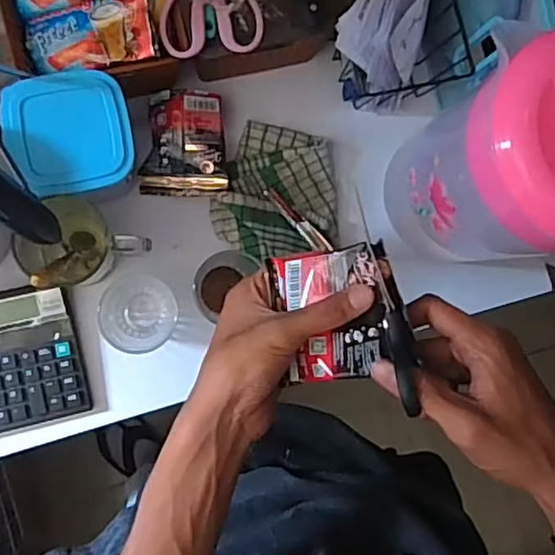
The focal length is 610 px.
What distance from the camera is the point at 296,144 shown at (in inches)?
24.60

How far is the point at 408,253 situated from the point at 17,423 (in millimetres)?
417

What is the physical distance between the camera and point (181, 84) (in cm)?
60.6

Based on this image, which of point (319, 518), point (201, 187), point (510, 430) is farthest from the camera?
point (201, 187)

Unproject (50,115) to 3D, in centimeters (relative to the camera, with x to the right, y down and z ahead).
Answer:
(-18.4, -13.2, 48.5)

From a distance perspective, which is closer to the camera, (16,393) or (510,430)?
(510,430)

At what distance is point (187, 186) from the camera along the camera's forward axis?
0.596 meters

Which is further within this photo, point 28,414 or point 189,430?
point 28,414

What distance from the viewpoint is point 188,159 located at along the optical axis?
0.586 metres

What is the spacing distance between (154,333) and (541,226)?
358mm

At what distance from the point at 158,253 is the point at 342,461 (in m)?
0.261

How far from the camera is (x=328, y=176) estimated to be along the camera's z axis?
628 mm

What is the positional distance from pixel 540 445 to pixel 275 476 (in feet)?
0.702

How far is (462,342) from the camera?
370 mm

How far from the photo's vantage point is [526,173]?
40.6cm

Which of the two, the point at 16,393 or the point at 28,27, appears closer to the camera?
the point at 28,27

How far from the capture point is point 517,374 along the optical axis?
359 millimetres

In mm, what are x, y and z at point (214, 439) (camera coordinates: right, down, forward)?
(-39, 98, 375)

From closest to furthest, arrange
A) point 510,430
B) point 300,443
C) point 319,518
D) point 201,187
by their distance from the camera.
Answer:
point 510,430, point 319,518, point 300,443, point 201,187

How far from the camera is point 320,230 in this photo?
2.020 feet

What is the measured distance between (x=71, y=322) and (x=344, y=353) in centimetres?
30.9

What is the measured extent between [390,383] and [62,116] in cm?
33.3

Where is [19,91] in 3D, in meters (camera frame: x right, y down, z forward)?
(-0.210, -0.151, 0.484)
